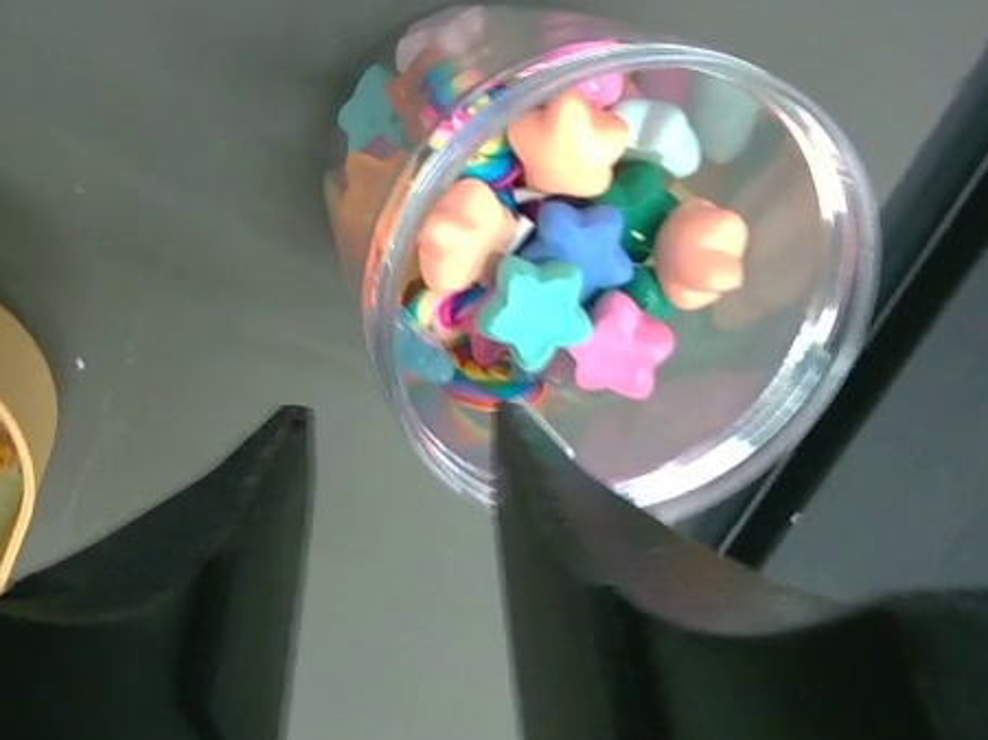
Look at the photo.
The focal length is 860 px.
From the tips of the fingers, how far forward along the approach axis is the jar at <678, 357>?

1.3in

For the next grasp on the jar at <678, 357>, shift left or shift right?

Right

